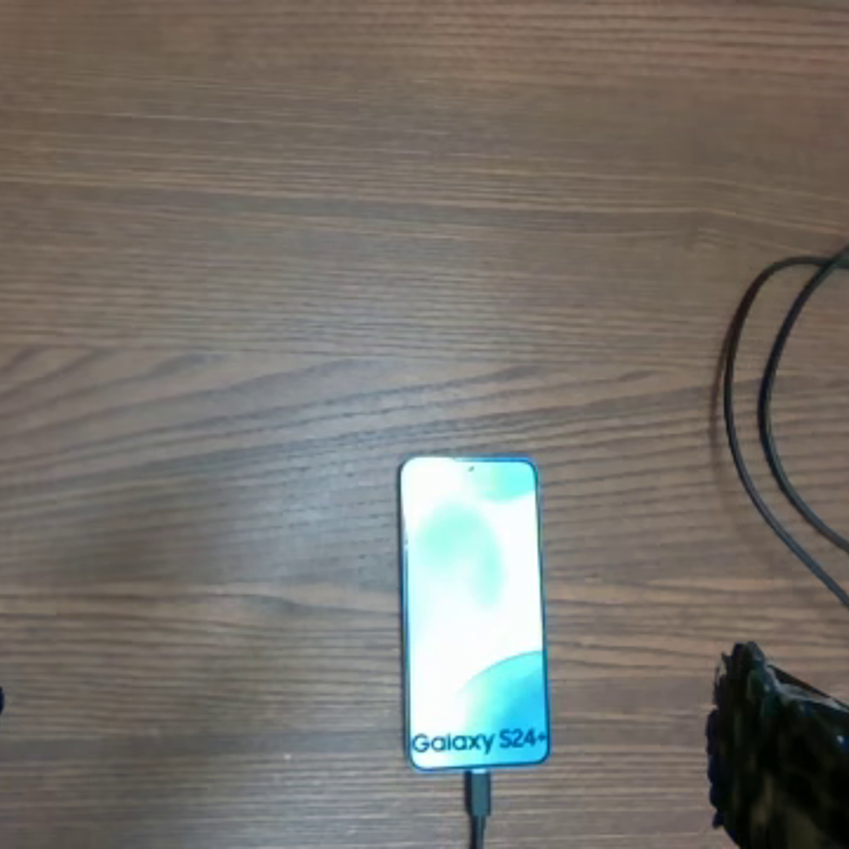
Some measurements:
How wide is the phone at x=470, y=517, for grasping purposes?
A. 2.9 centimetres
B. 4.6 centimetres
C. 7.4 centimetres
C.
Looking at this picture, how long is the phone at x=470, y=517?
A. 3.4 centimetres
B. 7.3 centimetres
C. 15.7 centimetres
C.
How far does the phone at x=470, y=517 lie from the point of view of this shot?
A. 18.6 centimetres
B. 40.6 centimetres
B.
